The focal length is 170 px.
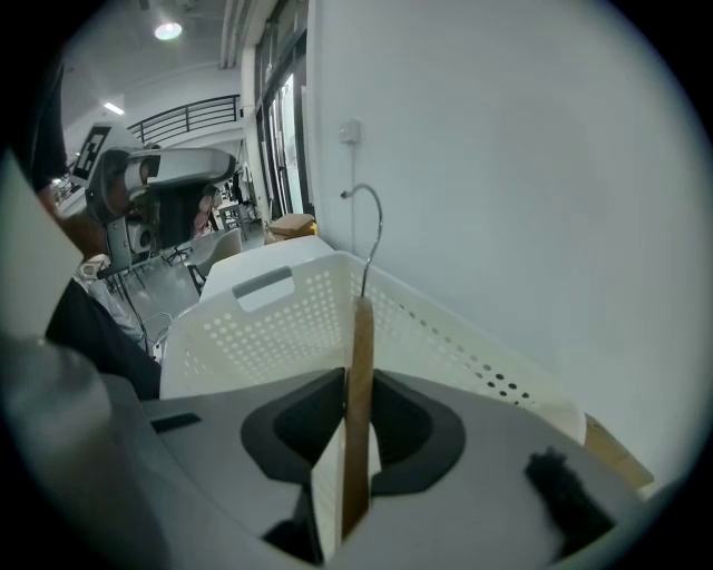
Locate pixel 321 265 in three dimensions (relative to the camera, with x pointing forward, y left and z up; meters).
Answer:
(0.252, 0.057, 0.032)

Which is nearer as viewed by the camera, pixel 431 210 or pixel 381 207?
pixel 431 210

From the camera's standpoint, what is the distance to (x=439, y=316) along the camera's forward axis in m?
0.168

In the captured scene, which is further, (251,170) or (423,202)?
(251,170)

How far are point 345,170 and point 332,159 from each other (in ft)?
0.396

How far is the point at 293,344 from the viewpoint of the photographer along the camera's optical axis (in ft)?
0.921

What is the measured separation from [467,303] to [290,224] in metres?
1.035

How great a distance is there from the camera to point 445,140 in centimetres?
30.2

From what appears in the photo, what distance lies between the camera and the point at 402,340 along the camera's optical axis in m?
0.224

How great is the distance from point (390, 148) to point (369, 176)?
135 mm

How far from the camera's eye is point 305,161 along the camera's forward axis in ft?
4.902

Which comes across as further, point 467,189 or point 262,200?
point 262,200

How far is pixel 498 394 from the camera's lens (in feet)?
0.420

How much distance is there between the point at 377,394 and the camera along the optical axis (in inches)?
3.41

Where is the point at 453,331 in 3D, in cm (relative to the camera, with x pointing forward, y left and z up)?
(15.8, -9.9, -4.6)

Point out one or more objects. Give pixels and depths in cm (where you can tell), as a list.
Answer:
- wooden hanger (363, 334)
- white perforated container (277, 323): 24.5 cm

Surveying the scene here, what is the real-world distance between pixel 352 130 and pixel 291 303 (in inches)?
26.15

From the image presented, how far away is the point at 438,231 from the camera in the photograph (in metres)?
0.433
